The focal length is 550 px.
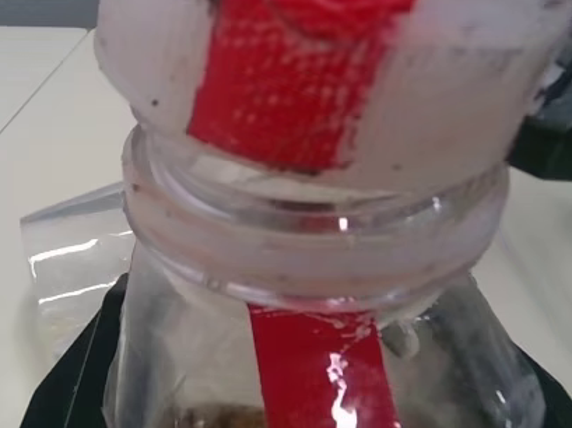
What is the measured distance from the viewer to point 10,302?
0.800ft

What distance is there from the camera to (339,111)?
0.055 metres

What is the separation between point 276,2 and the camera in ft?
0.186

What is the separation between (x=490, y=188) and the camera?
0.062 meters

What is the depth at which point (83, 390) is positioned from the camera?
0.063 meters

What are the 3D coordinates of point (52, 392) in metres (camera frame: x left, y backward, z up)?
(0.028, -0.063, -0.022)

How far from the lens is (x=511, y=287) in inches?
10.97

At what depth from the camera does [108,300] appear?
0.245ft

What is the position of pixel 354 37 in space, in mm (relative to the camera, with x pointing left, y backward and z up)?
(-6, -52, 16)

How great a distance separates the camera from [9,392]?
0.206 m

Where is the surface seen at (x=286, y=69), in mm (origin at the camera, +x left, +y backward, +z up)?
(0, -58, 15)

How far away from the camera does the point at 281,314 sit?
60 millimetres
